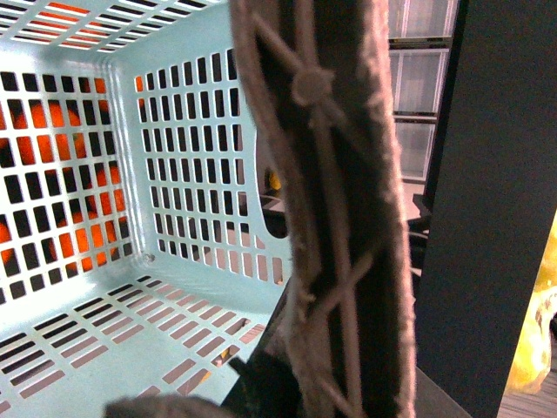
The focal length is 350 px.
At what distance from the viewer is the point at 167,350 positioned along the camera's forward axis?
257mm

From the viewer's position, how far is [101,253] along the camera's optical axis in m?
0.326

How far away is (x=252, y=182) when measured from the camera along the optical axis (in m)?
0.270

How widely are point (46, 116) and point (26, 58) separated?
0.041 m

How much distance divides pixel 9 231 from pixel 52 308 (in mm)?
76

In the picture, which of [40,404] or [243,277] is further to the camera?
[243,277]

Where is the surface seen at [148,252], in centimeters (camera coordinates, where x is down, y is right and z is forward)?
(4.1, -13.4, 35.6)

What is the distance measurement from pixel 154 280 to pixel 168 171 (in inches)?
4.35

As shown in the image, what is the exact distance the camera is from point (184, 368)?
24.3cm

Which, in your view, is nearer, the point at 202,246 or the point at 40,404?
the point at 40,404

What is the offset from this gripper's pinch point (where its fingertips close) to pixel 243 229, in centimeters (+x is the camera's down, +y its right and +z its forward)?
(-0.5, -4.0, 19.6)

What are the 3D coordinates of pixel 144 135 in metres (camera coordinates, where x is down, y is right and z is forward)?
(-0.073, -0.126, 0.324)

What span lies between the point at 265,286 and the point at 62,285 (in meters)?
0.177

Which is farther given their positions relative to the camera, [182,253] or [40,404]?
[182,253]

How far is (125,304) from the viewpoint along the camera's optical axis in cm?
30.7

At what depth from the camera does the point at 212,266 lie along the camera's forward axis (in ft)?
1.057

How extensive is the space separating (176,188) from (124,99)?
0.303 feet

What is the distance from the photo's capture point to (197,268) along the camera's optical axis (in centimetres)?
33.1

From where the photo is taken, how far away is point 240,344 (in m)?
0.264

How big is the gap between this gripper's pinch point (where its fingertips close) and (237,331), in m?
0.196

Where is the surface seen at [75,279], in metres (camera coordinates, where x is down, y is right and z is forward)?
(0.059, -0.181, 0.307)

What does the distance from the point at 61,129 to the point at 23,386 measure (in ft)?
0.618

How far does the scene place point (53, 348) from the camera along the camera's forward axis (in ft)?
0.832

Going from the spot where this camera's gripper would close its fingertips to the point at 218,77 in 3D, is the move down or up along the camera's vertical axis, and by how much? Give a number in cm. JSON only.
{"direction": "up", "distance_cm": 12.4}
